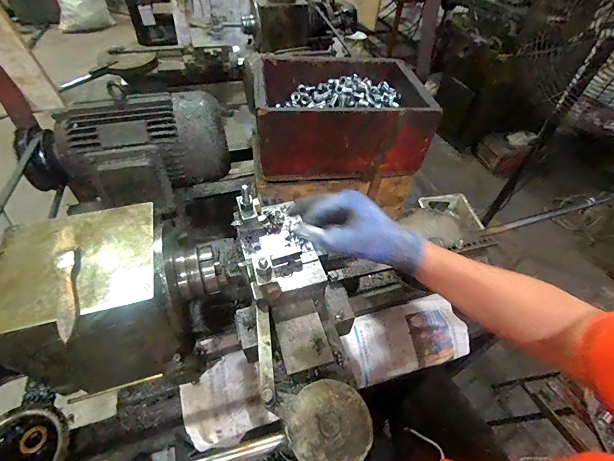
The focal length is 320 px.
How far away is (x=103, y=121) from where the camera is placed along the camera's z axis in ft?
1.93

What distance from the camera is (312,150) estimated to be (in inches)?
24.59

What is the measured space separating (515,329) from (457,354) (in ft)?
1.11

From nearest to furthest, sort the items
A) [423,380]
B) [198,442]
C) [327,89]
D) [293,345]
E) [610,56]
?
[293,345] < [198,442] < [423,380] < [327,89] < [610,56]

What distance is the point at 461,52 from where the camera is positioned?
1.99m

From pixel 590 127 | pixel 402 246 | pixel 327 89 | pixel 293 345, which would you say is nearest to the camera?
pixel 402 246

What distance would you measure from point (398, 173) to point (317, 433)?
1.723 feet

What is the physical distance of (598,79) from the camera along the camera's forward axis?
1.59 meters

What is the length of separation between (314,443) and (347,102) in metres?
0.62

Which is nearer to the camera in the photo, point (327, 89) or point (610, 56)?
point (327, 89)

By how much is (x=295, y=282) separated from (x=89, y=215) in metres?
0.29

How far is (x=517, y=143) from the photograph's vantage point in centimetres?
216.0

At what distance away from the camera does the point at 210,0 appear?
2.35 m

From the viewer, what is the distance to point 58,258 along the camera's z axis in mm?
358

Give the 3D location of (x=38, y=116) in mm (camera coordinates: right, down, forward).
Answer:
(-628, -266, 743)

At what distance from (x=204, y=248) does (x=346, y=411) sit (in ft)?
0.92

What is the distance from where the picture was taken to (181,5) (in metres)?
2.30

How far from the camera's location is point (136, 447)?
1.750 ft

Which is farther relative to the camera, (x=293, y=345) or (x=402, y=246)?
(x=293, y=345)

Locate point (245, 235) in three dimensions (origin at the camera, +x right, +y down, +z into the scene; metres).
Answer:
(-0.101, 0.008, 0.522)

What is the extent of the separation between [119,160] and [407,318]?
0.61 metres

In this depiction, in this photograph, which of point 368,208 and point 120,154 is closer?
point 368,208

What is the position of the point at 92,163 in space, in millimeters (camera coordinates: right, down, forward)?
(-373, -117, 553)
